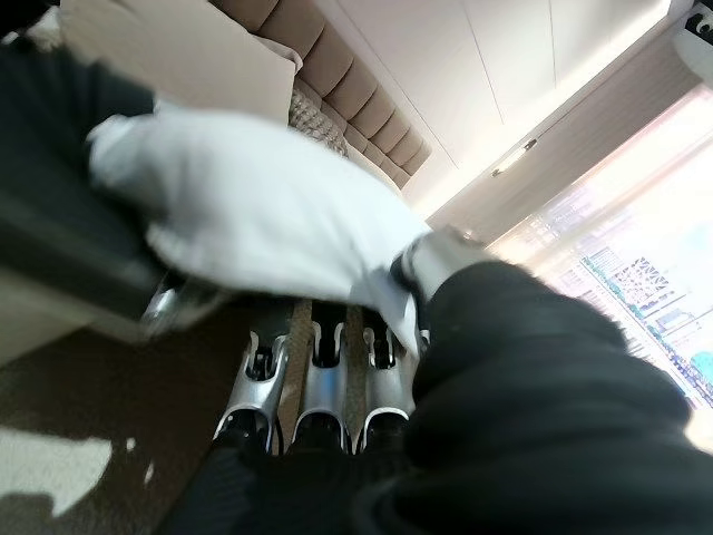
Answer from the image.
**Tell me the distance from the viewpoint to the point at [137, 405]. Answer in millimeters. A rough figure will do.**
305 mm

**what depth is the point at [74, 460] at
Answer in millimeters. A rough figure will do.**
258 mm

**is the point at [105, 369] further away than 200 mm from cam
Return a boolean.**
true

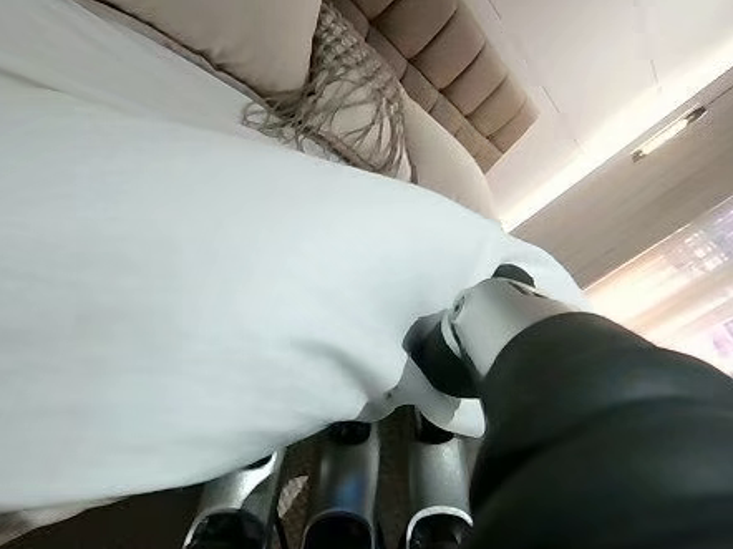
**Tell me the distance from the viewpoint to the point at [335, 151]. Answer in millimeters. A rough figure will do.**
1168 mm

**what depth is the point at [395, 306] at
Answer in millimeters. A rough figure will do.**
111 mm

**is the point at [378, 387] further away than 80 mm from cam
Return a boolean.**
true

